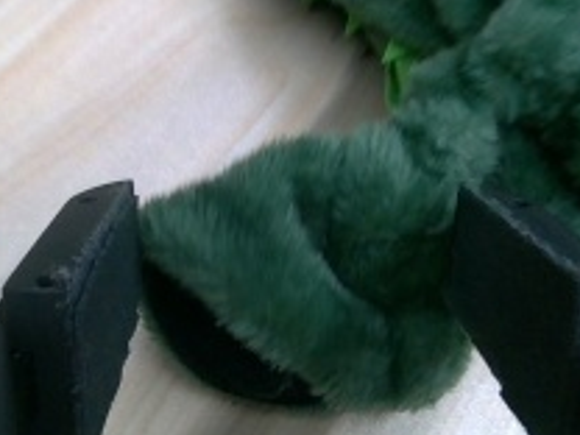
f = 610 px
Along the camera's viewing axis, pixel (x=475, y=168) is 4.1 in out.
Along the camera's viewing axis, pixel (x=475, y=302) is 3.7 in out.
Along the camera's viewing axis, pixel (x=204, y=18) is 6.4 in out.
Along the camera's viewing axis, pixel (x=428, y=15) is 5.5 in out.
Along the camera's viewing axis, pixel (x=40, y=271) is 2.8 in out.
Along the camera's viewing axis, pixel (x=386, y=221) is 4.0 in out.
